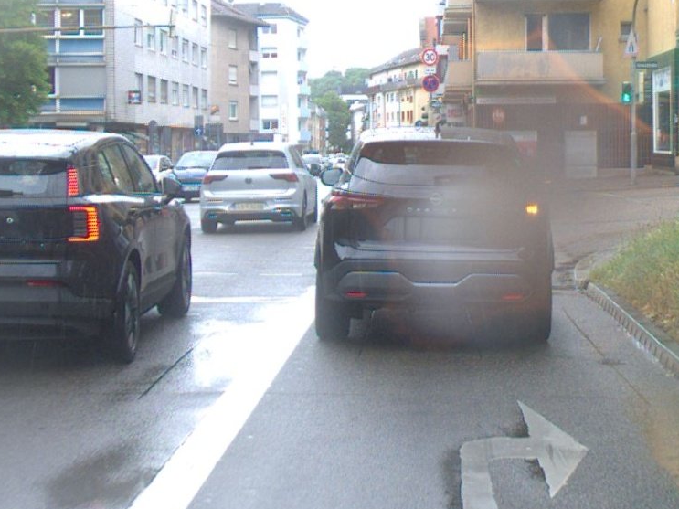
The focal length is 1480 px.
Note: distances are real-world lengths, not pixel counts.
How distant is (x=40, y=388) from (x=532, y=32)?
4419 centimetres

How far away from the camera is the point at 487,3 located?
51.5m

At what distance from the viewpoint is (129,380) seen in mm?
9571

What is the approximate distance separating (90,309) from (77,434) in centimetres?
189

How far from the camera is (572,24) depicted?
51830mm

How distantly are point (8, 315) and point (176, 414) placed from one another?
1621 mm

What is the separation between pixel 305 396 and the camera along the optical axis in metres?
10.4

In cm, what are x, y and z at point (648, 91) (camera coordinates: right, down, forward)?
(1092, -547, 5139)

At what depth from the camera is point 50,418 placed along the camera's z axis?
867cm

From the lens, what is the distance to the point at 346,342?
35.0ft

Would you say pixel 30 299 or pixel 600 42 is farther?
pixel 600 42

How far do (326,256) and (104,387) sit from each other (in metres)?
1.88

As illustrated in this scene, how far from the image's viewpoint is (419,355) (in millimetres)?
10522

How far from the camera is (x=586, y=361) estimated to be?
10.3m

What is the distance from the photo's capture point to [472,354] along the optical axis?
10.5m

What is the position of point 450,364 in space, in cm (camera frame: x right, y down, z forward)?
(78, 73, 1040)

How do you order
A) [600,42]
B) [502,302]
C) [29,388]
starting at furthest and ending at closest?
[600,42]
[502,302]
[29,388]

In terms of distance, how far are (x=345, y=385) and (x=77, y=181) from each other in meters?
2.30

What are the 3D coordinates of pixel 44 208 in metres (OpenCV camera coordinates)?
(-1.86, -0.28, 9.49)

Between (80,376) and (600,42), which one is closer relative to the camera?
(80,376)

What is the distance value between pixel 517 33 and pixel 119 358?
43.3 metres

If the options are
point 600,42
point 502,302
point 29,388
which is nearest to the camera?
point 29,388

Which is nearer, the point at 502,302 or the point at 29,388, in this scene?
the point at 29,388
